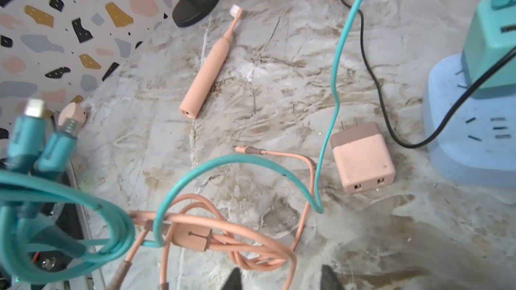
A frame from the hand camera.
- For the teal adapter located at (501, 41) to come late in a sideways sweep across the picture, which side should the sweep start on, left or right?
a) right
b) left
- b) left
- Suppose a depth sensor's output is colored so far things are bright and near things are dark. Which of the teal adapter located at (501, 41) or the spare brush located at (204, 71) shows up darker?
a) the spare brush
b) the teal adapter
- b) the teal adapter
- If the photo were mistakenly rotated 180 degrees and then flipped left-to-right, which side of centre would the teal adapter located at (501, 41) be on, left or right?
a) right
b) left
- a) right
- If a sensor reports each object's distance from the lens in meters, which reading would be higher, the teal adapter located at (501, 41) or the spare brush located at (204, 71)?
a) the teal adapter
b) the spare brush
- b) the spare brush
